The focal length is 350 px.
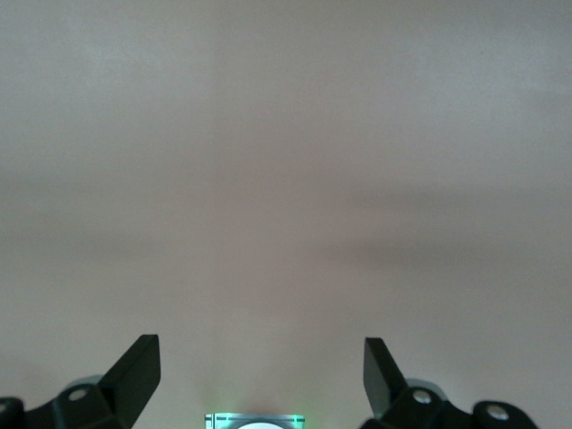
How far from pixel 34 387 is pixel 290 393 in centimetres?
47.6

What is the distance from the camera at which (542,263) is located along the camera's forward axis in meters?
0.599

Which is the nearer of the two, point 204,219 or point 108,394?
point 108,394

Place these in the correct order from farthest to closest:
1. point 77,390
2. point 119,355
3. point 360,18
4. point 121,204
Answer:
point 119,355 > point 121,204 > point 360,18 > point 77,390

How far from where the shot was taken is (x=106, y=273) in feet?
1.906

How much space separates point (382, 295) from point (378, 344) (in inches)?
19.58

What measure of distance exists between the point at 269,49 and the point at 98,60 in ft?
0.787

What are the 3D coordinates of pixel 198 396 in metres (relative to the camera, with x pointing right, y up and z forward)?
(-0.167, -0.345, 0.659)

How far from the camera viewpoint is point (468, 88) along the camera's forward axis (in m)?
0.513

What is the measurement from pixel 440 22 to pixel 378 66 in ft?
0.337

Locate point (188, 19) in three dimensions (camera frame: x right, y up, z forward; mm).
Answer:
(-134, 267, 477)

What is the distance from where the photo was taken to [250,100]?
0.509 m

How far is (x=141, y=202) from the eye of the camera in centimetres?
54.8

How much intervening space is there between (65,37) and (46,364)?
1.814 feet

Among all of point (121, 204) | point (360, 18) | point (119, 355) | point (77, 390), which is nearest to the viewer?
point (77, 390)

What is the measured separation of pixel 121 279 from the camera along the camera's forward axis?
1.919ft

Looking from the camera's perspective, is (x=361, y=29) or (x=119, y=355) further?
(x=119, y=355)

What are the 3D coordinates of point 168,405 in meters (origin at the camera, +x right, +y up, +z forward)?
(-0.226, -0.365, 0.664)

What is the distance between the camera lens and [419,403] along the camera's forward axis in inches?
3.92

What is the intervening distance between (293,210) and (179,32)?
0.303 m

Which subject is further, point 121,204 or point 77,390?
point 121,204

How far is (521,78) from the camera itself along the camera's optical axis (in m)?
0.511

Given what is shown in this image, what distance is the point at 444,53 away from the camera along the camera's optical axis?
0.498m
